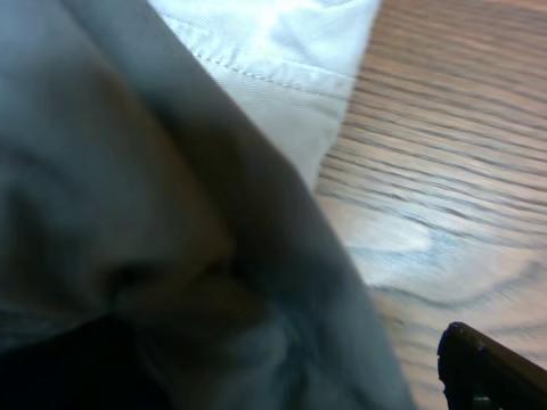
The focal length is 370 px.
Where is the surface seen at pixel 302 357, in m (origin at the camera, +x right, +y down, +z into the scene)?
(0.011, 0.059, 0.142)

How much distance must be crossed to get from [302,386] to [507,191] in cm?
10.8

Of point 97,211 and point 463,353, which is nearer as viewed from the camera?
point 463,353

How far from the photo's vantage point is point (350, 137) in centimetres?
14.3

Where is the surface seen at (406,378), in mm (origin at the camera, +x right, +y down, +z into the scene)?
(49, 64, 134)

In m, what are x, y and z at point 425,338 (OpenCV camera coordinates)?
(0.056, 0.049, 0.134)

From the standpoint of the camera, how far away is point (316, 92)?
5.71 inches

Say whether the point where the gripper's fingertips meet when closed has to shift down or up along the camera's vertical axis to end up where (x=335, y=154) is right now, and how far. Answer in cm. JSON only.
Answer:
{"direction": "up", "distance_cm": 5.4}

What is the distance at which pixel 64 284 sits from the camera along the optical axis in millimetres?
146

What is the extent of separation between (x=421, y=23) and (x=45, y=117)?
0.15 m

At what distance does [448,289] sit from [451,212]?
29 millimetres

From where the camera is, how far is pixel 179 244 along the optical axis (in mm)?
142

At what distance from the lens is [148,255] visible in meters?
0.14

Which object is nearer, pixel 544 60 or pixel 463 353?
pixel 463 353

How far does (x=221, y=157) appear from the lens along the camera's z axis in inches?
5.74

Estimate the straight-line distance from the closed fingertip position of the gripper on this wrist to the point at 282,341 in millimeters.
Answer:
51

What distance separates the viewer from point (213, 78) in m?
0.15

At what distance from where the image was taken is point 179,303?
0.14 m

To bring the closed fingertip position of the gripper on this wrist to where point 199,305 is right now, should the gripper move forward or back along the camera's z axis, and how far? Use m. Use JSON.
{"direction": "forward", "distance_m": 0.048}

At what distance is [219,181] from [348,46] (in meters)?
0.07

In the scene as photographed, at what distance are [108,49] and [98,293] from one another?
96mm

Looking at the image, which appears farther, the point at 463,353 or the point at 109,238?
the point at 109,238

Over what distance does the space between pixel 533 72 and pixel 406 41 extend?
0.05 m

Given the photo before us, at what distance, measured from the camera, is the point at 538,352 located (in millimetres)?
131

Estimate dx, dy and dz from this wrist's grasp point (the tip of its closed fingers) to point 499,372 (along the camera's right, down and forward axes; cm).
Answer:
(4.2, -0.1, -2.5)
